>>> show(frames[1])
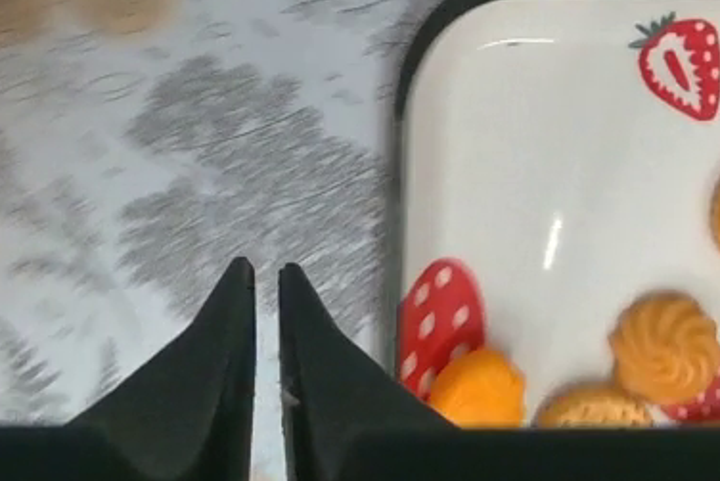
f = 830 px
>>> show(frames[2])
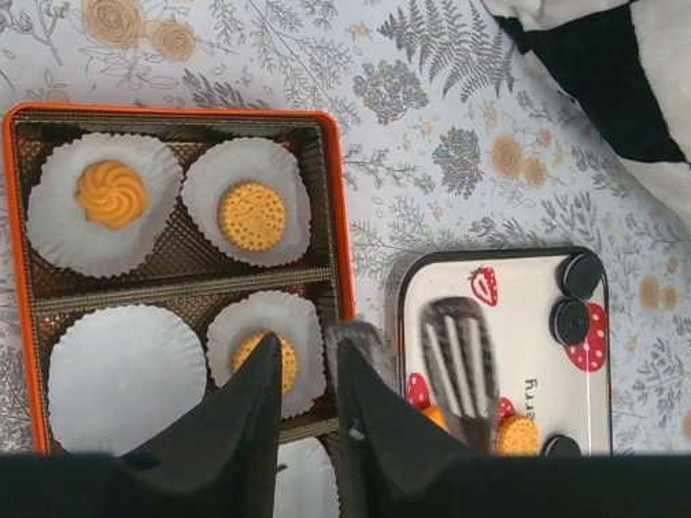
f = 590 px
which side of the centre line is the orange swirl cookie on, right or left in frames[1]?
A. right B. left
A
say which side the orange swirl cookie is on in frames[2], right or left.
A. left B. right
A
